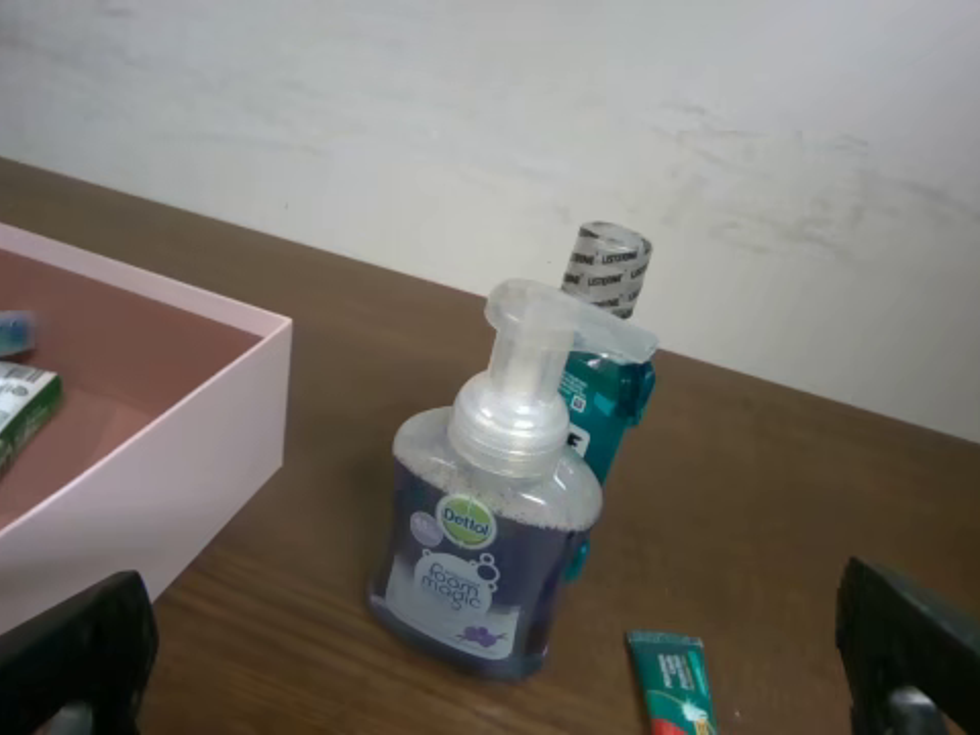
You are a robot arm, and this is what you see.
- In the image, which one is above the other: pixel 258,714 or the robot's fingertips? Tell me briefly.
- In the image, the robot's fingertips are above pixel 258,714.
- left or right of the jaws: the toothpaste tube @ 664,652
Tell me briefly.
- Right for the toothpaste tube @ 664,652.
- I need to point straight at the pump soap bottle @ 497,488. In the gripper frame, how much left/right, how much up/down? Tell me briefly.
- Move the gripper 0.4 inches right and 2.6 inches down.
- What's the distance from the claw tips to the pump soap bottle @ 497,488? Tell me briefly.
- The gap is 5.6 inches.
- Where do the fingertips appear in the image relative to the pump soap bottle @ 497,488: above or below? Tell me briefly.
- In the image, the fingertips are below the pump soap bottle @ 497,488.
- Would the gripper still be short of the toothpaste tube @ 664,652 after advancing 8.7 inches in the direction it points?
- No
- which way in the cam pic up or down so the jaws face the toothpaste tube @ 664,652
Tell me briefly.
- Down, in the camera frame.
